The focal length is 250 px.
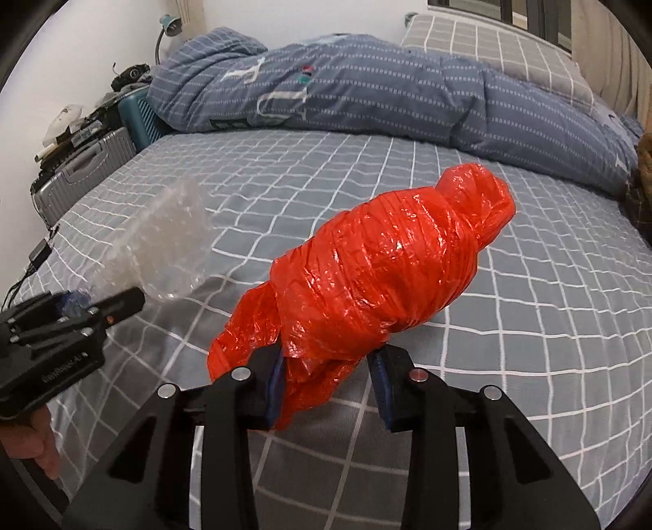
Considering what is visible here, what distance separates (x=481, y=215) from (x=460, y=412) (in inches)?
2.84

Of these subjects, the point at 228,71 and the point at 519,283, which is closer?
the point at 519,283

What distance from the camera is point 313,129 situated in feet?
1.81

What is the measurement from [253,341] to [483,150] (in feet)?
1.85

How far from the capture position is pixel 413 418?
62 mm

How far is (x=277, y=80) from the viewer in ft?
1.57

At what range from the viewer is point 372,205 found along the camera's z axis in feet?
0.30

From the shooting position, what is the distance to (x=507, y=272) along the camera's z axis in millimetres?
215

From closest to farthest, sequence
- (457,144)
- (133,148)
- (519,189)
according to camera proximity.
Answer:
(519,189) < (457,144) < (133,148)

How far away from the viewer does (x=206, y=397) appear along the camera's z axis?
0.06 m

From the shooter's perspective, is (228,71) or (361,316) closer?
(361,316)

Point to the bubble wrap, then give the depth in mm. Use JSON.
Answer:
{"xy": [162, 244], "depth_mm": 127}

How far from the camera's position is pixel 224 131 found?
2.099 feet

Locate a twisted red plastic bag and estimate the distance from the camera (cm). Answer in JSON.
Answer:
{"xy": [383, 268], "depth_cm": 7.9}

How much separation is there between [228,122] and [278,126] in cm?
17.0

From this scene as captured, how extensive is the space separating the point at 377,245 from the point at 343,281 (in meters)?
0.02

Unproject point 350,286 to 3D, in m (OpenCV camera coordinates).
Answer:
(0.006, 0.007, 0.083)

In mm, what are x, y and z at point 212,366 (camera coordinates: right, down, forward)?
(-64, 54, 116)

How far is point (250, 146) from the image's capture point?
1.661 feet
